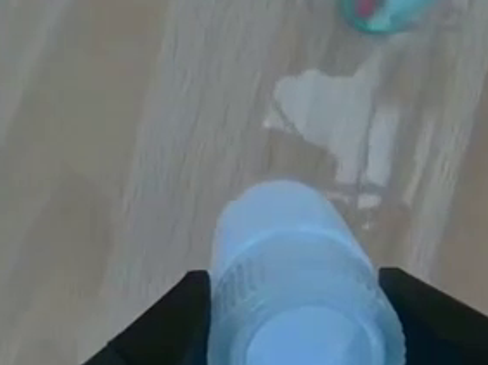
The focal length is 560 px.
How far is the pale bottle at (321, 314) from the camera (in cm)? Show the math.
Actual size ≈ 2.9 cm
Edges: (212, 312), (397, 316)
Size in pixels = √((397 - 212)² + (316 - 312)²) = 185 px
Distance from the camera = focal length · actual size / size in pixels = 560 · 2.9 / 185 = 8.8 cm
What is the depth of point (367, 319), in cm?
8.5
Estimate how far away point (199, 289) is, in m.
0.10
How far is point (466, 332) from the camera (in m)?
0.08
